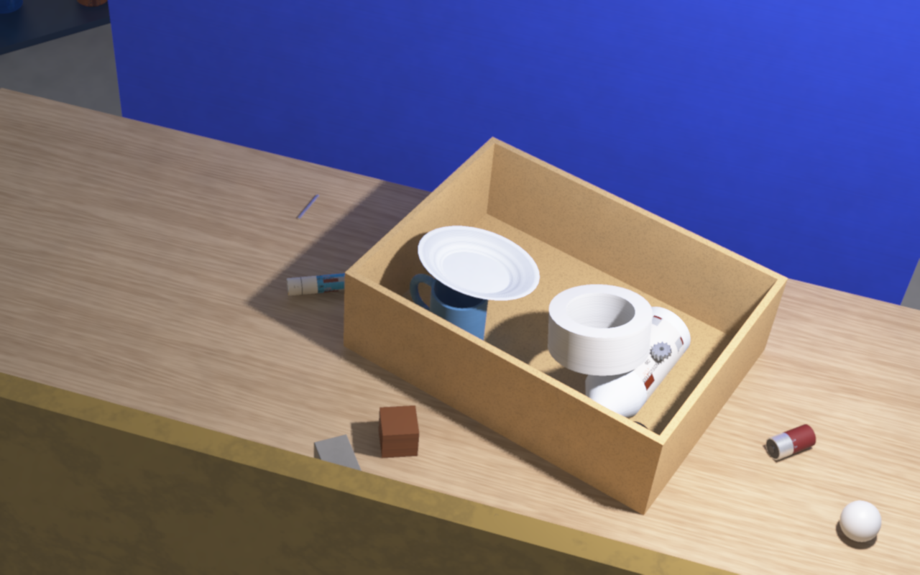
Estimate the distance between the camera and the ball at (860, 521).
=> 1.51 m
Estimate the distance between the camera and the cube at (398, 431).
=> 1.55 m
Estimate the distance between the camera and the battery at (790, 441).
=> 1.60 m
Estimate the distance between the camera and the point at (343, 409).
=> 1.62 m
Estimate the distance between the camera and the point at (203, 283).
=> 1.74 m
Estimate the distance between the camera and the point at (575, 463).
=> 1.56 m
